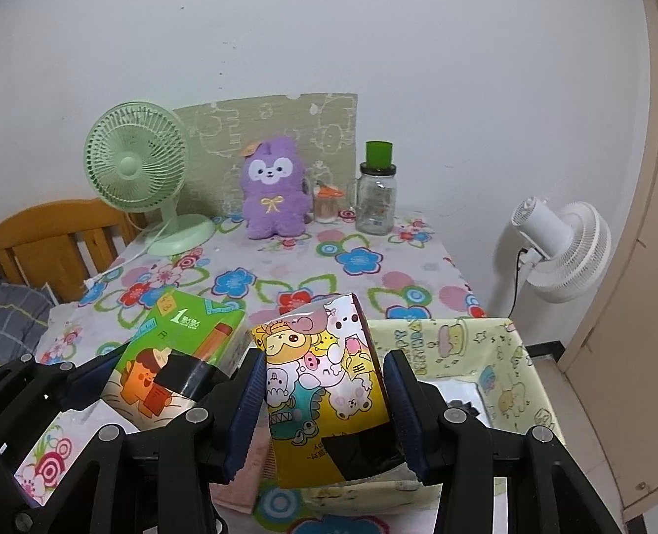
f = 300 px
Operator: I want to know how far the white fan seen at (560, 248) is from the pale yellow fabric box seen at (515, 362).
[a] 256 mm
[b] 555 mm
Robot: [b] 555 mm
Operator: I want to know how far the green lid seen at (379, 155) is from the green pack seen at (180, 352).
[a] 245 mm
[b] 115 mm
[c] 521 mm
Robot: [c] 521 mm
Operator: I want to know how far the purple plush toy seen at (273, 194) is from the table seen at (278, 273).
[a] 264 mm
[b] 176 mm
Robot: [b] 176 mm
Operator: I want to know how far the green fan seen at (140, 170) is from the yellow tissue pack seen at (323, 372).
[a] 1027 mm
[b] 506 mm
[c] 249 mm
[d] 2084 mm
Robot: [b] 506 mm
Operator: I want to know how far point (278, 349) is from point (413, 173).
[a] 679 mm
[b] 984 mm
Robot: [a] 679 mm
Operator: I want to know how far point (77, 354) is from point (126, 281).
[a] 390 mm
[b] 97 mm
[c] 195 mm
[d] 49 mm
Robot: [c] 195 mm
